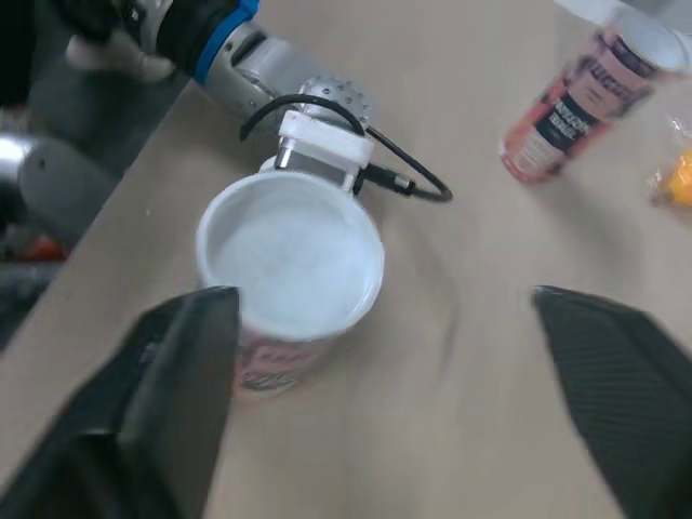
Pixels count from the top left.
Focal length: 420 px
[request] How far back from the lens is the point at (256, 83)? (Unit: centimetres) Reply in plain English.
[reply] The point at (256, 83) is at a depth of 27.8cm.
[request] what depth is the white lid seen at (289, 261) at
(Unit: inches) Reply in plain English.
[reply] The depth of the white lid seen at (289, 261) is 6.0in.
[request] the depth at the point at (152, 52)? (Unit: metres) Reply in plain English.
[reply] The camera is separated from the point at (152, 52) by 0.294m.
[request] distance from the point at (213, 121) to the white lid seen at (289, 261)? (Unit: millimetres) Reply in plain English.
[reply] The real-world distance between the point at (213, 121) and the white lid seen at (289, 261) is approximately 228mm.
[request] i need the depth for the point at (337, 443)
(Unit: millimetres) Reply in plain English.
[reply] The distance from the camera to the point at (337, 443) is 262mm.
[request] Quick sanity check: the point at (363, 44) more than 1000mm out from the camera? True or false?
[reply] false
